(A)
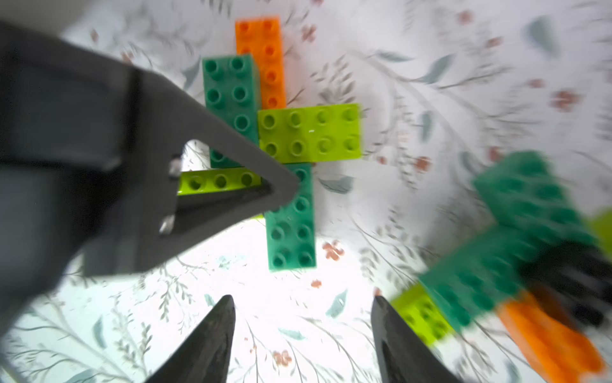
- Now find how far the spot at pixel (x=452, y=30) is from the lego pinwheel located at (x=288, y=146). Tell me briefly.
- They're about 15.1 cm apart.
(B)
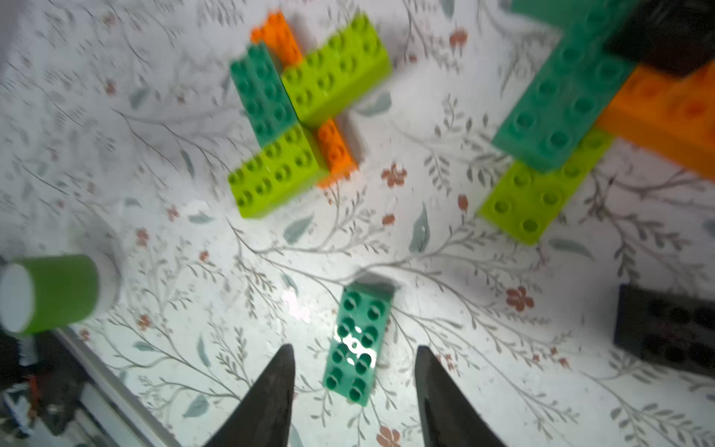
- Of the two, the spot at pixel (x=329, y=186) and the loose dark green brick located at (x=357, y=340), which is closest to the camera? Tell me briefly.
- The loose dark green brick located at (x=357, y=340) is closest.
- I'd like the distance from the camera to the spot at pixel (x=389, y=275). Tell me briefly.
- I'd estimate 17.6 cm.
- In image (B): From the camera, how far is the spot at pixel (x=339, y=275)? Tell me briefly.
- Close to 18.7 cm.
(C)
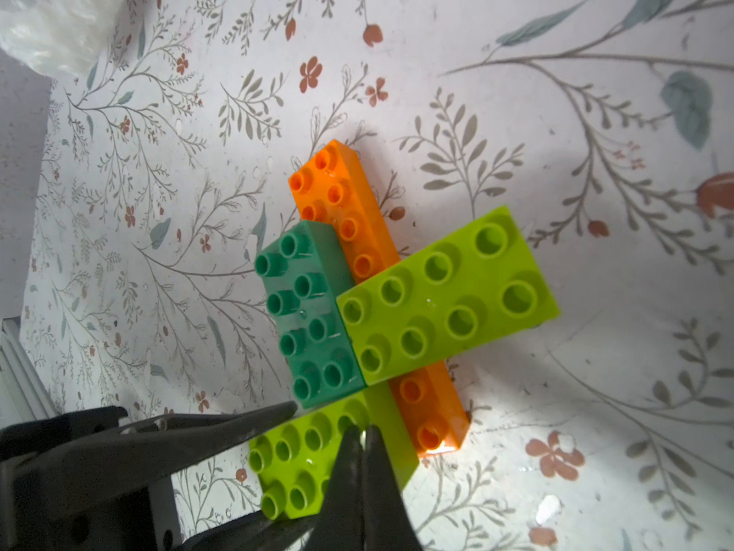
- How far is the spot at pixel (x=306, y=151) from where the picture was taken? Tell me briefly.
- It's 16.9 cm away.
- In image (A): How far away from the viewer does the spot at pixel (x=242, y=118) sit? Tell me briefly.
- Roughly 12.8 cm.
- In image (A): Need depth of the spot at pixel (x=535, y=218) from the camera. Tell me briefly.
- That's 12.7 cm.
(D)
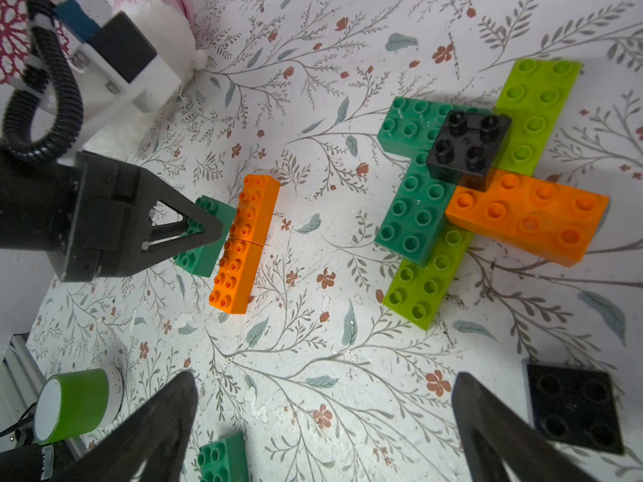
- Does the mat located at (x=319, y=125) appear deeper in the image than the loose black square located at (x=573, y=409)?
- yep
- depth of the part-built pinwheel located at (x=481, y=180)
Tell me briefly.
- Looks like 13.6 cm.
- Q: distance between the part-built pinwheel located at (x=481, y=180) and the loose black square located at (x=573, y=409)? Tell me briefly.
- My estimate is 11.2 cm.
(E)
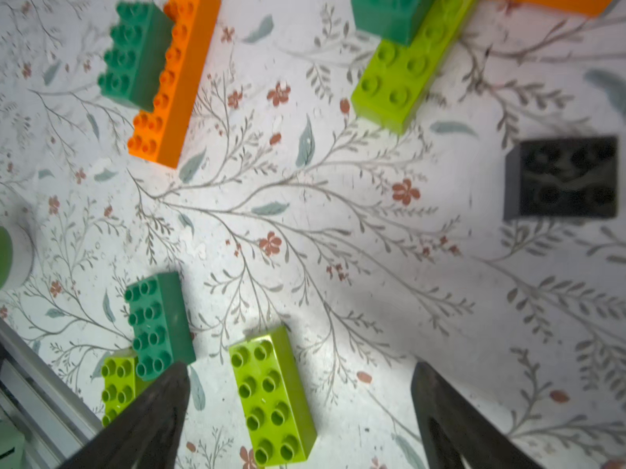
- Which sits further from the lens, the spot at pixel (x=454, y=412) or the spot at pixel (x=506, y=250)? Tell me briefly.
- The spot at pixel (x=506, y=250) is further away.
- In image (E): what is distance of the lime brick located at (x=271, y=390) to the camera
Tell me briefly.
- It's about 14.4 cm away.
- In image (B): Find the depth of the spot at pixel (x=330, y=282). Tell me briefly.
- Somewhere near 18.9 cm.
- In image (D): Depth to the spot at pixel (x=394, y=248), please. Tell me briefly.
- It's 16.7 cm away.
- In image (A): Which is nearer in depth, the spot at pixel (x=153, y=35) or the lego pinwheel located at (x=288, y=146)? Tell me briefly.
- It's the lego pinwheel located at (x=288, y=146).
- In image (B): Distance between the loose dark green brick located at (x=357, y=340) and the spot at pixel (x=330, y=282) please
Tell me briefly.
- Straight line: 4.5 cm.
